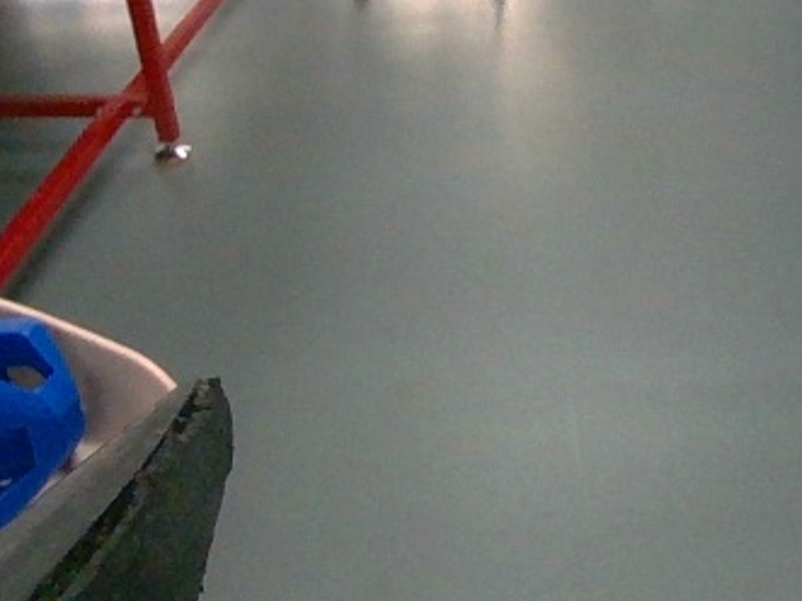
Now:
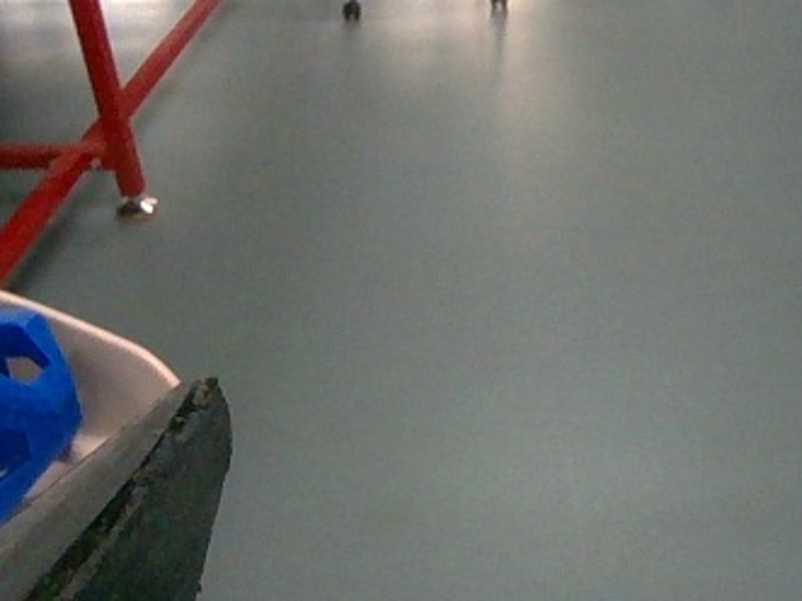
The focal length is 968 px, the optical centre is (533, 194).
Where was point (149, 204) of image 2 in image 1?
[183, 150]
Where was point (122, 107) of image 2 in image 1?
[161, 60]
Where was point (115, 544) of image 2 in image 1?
on the gripper
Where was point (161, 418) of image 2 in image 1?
on the gripper
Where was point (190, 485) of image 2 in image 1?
on the gripper
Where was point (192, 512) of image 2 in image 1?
on the gripper
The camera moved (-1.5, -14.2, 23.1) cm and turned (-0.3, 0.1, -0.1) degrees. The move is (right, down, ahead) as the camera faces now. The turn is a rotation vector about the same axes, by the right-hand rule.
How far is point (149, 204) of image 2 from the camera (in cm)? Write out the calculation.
Same point in image 1: (183, 150)
Lens distortion: small
With the camera's turn undone = (183, 150) rotated by (0.3, -0.1, 0.1) degrees = (181, 144)
Parallax in y = 144 - 204 = -60 px
Pixels from centre = 144 - 194 = -50 px
Depth = (focal length · move down - pixels from centre · move ahead) / parallax = (968 · (-14.2) - (-50) · 23.1) / (-60) = (-13745.6 - (-1155)) / (-60) = -12590.6 / (-60) = 209.8 cm
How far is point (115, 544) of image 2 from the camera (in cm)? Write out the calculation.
Same point in image 1: it moves with the camera, so can't triangulate
Depth by eye ≈ 7.6 cm
